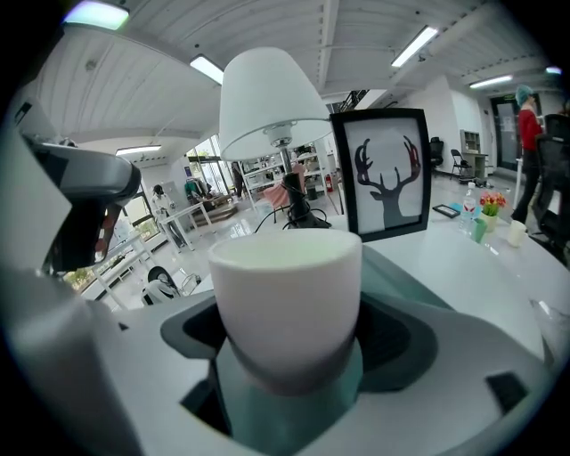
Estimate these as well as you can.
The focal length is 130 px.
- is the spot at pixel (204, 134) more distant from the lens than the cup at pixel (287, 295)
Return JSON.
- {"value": true}
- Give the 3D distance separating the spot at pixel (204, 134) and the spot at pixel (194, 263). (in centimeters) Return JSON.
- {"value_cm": 364.4}
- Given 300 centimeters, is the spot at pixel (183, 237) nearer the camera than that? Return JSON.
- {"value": true}
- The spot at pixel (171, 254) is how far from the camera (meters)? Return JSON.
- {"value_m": 2.329}
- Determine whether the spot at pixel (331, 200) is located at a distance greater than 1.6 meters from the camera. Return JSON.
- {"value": true}
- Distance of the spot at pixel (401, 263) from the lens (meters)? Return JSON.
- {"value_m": 0.149}
